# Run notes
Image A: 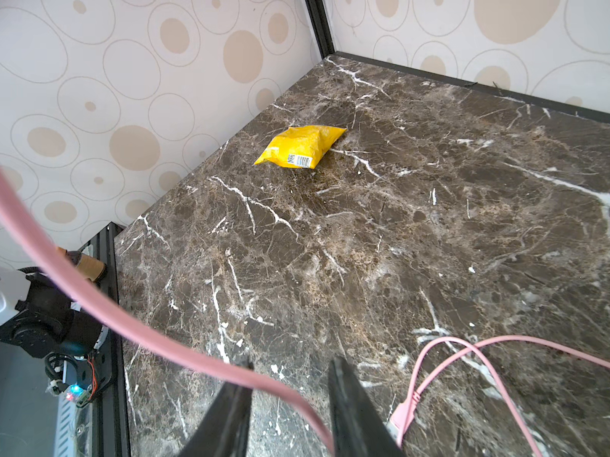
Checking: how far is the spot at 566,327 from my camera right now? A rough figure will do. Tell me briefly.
Roughly 0.24 m from the viewpoint.
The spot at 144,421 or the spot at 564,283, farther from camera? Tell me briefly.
It would be the spot at 144,421.
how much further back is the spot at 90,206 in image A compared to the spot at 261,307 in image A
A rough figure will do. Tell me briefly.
By about 0.24 m.
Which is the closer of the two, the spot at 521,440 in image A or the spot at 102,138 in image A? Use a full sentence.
The spot at 521,440 in image A is nearer the lens.
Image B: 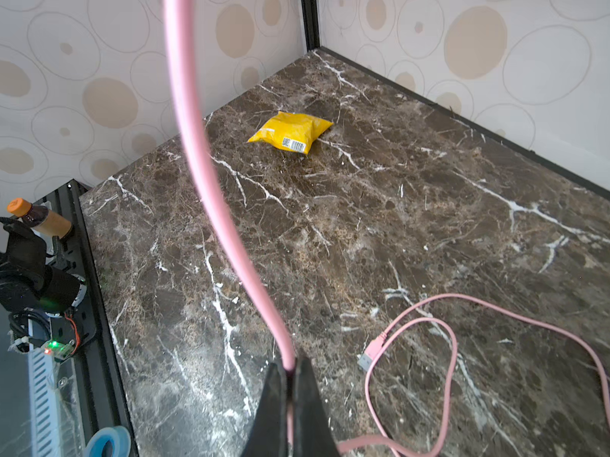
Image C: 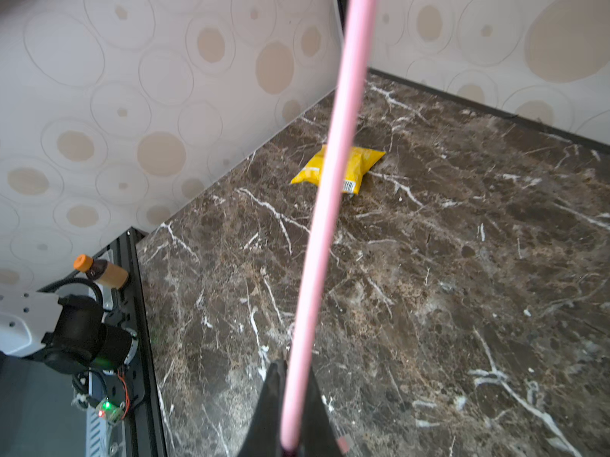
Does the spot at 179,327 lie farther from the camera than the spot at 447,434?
Yes
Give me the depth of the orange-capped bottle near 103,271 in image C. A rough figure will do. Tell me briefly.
That's 0.48 m.
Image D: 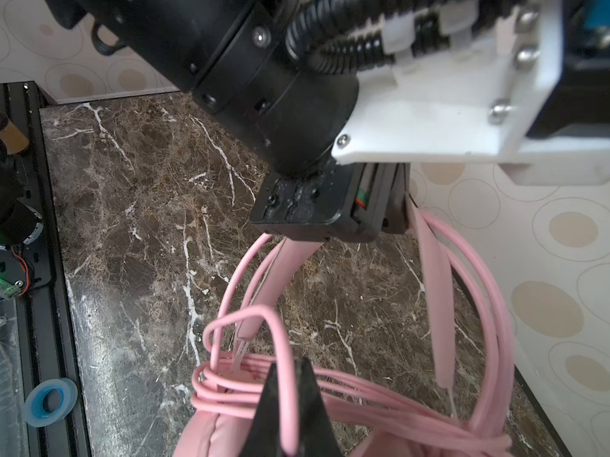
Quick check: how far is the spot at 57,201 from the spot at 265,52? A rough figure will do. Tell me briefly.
The distance is about 0.54 m.
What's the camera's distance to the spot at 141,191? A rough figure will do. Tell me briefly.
Roughly 0.47 m.
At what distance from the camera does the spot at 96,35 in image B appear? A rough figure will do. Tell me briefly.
Around 0.47 m.
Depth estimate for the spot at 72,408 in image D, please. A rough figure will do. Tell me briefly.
Looks like 0.33 m.
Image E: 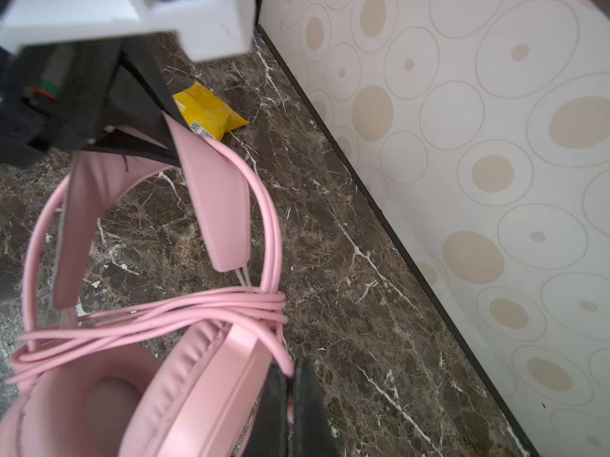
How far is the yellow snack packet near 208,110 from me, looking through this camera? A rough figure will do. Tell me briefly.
Looks like 0.45 m.
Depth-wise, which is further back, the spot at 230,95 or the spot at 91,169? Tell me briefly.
The farther one is the spot at 230,95.
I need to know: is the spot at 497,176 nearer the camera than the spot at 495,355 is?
Yes
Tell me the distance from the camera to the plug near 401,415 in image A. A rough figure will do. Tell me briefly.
About 0.25 m from the camera.
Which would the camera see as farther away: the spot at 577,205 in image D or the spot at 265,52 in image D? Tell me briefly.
The spot at 577,205 in image D is further.
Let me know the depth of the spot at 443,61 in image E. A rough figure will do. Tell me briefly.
Its depth is about 0.42 m.
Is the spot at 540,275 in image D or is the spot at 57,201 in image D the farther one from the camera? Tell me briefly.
Probably the spot at 540,275 in image D.
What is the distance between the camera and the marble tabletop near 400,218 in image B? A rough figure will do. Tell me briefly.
Close to 0.42 m.
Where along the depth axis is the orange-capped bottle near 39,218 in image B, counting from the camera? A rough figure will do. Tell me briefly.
That's 0.45 m.
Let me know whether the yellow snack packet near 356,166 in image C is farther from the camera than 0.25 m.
Yes
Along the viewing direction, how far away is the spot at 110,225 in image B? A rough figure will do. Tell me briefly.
That's 0.50 m.
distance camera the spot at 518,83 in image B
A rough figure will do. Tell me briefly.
Approximately 0.44 m.
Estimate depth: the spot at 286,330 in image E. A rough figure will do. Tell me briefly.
It's about 0.43 m away.
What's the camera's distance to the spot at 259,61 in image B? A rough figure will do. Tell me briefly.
Approximately 0.71 m.
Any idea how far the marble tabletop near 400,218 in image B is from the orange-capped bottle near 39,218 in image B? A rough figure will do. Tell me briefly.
It's about 0.65 m.
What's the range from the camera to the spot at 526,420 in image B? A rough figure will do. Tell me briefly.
It's roughly 0.29 m from the lens.
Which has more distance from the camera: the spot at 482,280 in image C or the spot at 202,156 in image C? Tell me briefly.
My answer is the spot at 202,156 in image C.
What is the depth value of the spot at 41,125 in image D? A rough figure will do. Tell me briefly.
Approximately 0.46 m.
